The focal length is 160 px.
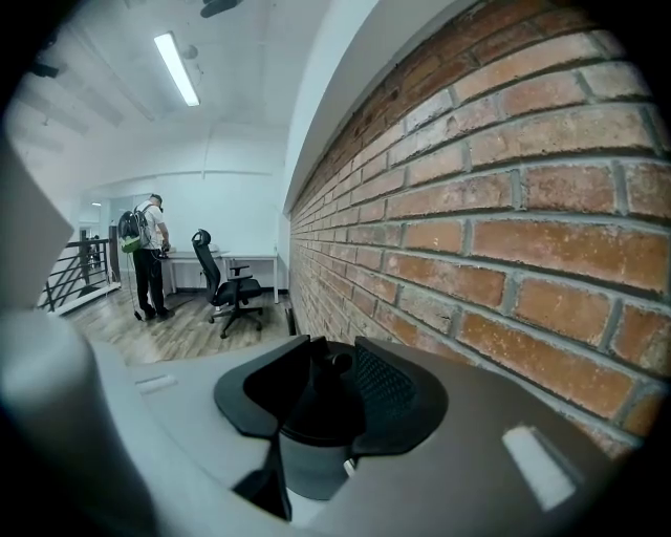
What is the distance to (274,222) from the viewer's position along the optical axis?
2505mm

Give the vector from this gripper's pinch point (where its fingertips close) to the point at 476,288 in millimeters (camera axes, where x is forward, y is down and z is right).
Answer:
(46, -21, 180)

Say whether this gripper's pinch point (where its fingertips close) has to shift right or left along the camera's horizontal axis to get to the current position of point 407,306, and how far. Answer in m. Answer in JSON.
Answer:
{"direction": "right", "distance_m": 0.138}

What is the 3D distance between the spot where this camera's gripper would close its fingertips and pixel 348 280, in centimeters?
38.7

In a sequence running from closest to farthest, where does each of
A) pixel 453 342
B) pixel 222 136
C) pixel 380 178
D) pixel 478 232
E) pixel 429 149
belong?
pixel 478 232 < pixel 453 342 < pixel 429 149 < pixel 380 178 < pixel 222 136

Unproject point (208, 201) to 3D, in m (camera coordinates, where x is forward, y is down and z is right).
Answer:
(2.093, -1.000, -2.059)

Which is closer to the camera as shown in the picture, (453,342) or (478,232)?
(478,232)

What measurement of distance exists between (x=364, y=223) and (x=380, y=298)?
0.19 metres

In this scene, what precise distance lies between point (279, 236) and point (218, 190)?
4.296 ft

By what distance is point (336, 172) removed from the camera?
0.60 meters

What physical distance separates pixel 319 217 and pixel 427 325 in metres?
0.73

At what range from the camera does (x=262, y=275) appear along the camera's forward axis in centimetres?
246.6

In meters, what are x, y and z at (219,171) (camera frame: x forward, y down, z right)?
(2.082, -1.528, -1.907)

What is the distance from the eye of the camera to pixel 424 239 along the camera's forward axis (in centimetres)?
23.2

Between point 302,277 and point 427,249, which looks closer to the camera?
point 427,249

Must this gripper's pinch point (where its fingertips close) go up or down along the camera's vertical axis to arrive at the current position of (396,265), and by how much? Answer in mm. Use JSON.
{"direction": "up", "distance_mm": 47}

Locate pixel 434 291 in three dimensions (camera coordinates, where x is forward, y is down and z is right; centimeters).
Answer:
(21.3, 4.2, 15.1)

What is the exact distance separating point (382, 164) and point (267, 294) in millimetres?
2632

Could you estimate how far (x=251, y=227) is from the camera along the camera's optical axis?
238.2 cm

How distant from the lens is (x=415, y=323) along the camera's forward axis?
0.24m

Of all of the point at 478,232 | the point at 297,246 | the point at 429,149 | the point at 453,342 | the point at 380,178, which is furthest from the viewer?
the point at 297,246

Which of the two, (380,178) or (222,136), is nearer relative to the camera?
(380,178)

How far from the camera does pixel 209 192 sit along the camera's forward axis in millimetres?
2077

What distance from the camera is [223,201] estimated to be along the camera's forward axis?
2.19 m

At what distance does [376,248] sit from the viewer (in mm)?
353

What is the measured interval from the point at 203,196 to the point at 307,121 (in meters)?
2.61

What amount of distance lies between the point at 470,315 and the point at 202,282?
3.16m
